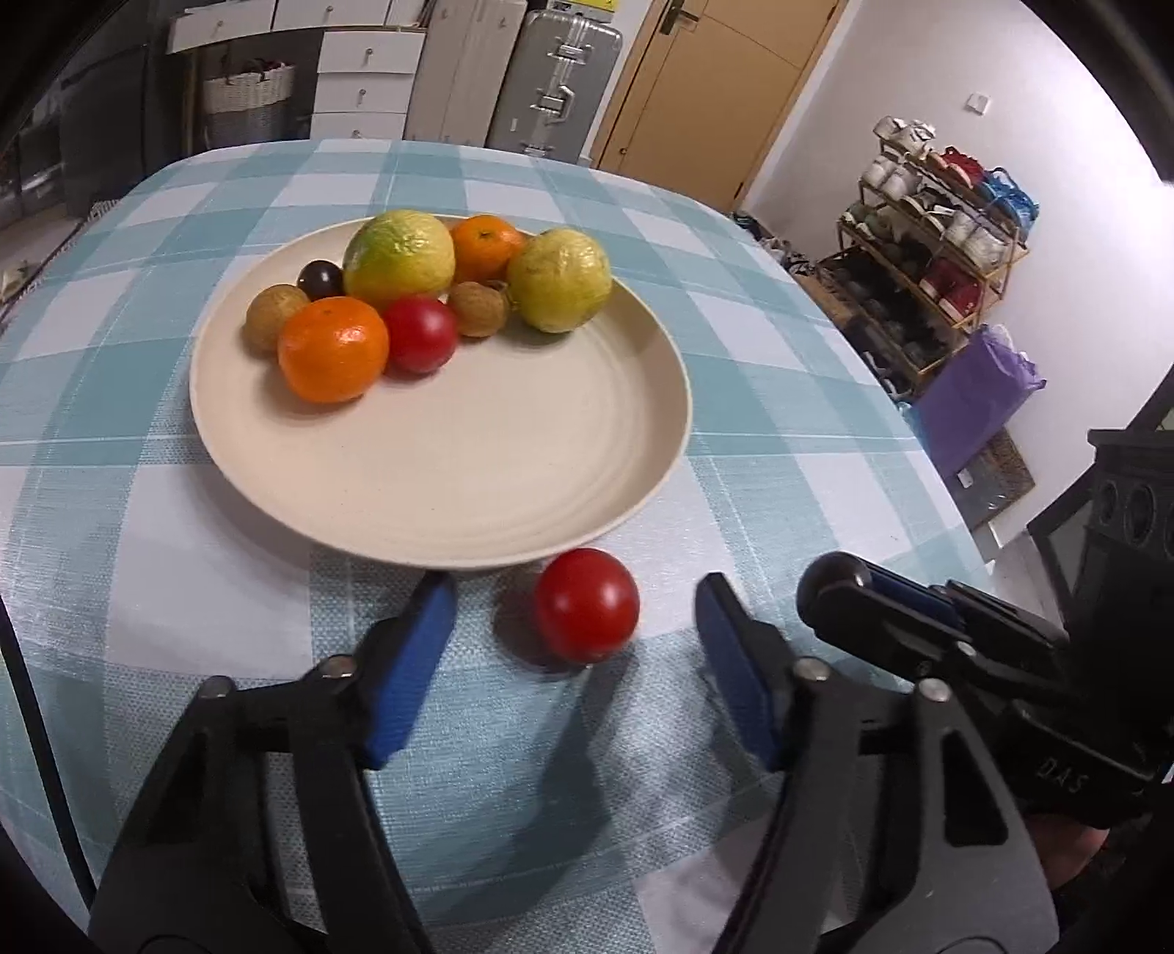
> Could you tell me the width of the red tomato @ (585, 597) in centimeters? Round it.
About 3 centimeters
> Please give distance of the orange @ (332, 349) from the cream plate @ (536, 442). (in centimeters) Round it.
About 8 centimeters
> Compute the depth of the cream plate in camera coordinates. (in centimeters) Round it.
About 17 centimeters
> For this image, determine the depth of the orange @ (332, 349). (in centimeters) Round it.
About 13 centimeters
